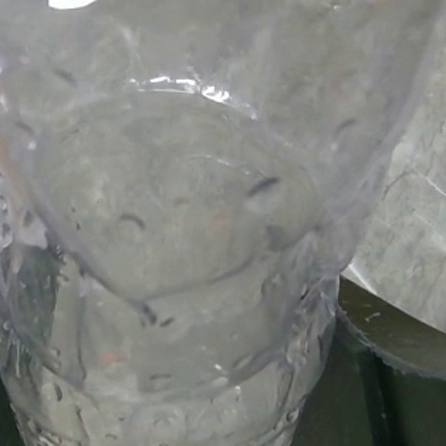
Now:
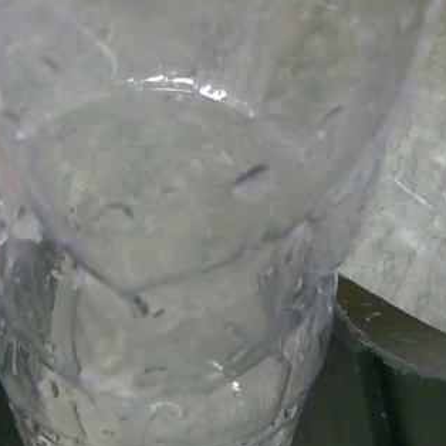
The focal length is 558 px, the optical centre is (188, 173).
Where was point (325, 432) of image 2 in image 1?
on the gripper
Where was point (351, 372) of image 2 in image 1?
on the gripper
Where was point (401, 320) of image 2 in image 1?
on the gripper
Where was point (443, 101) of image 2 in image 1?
out of view
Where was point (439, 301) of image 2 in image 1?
out of view
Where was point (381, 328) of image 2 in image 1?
on the gripper
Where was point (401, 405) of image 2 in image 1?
on the gripper
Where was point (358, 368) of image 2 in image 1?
on the gripper
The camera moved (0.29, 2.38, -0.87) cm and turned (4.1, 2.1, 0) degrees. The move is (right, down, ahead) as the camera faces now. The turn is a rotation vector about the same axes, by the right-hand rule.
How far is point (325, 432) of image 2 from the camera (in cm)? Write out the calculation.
Match in image 1: it moves with the camera, so can't triangulate
Depth ≈ 9.0 cm
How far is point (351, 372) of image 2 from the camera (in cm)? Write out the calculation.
Match in image 1: it moves with the camera, so can't triangulate
Depth ≈ 7.8 cm
